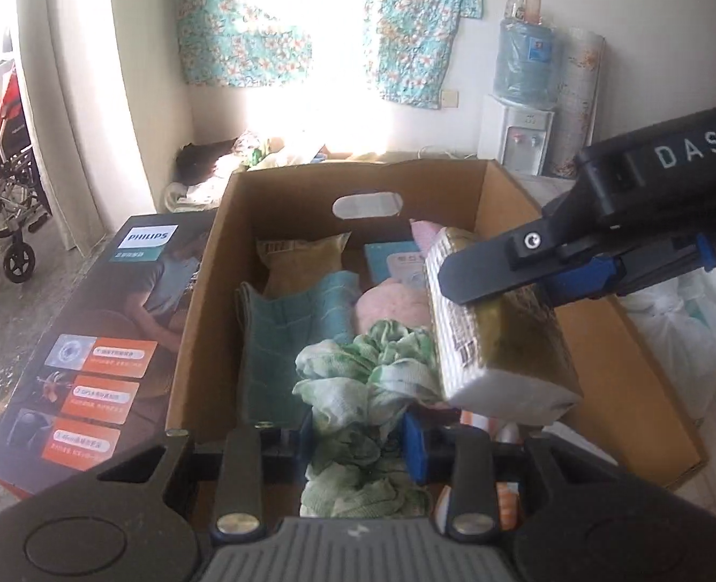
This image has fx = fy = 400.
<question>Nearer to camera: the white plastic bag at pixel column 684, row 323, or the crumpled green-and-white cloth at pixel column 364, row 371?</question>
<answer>the crumpled green-and-white cloth</answer>
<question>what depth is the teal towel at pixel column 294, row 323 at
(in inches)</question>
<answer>I'd say 13.6 in.</answer>
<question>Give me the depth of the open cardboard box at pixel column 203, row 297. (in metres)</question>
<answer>Around 0.254 m.</answer>
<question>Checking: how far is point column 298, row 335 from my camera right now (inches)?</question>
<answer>Estimated at 13.3 in.</answer>
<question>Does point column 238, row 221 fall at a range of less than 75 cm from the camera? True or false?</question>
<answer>true</answer>
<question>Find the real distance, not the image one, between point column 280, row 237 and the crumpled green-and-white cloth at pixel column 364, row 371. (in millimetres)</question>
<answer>Close to 334 mm.</answer>
